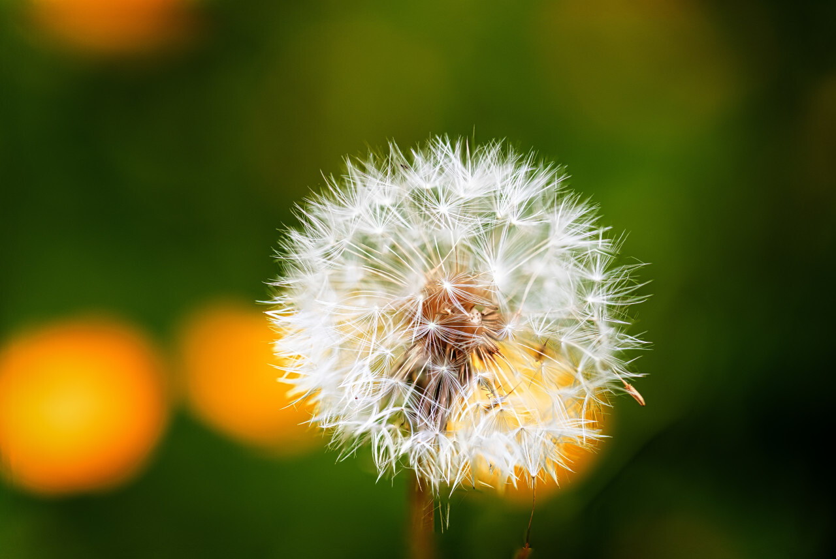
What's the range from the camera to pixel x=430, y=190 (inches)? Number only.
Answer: 3
